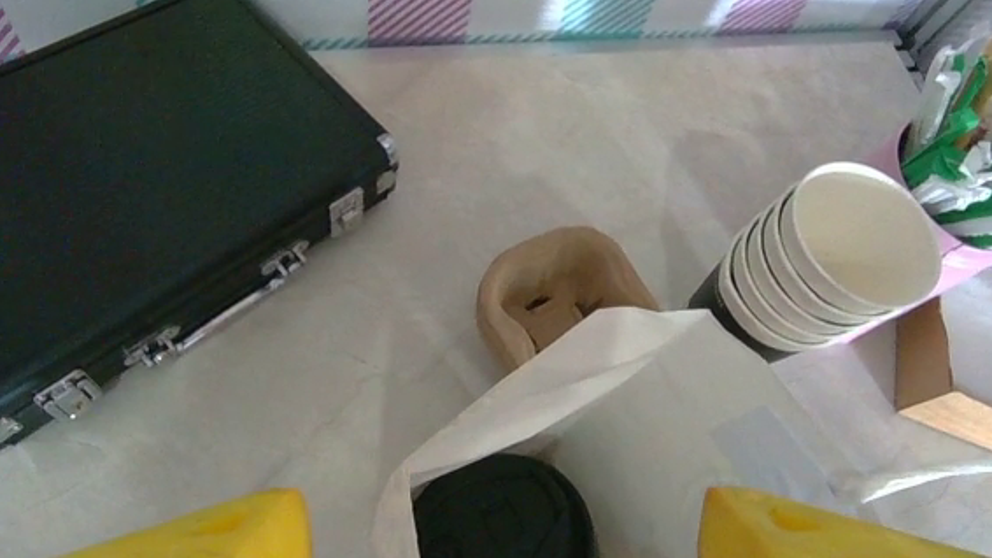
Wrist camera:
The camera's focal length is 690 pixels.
**Question:** To reach the black case at pixel (148, 171), which vertical direction in the picture must the paper bag at pixel (651, 407) travel?
**Answer:** up

**Question:** From the camera's view, to reach the black lid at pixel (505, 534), which way must the black case at pixel (148, 171) travel horizontally?
**Answer:** right

**Question:** Looking at the picture, would you say the cup is left or right of the paper bag at pixel (651, 407)?
**Answer:** right

**Question:** Down or up — which way should the gripper shift in the frame to approach the black lid?
**Answer:** down

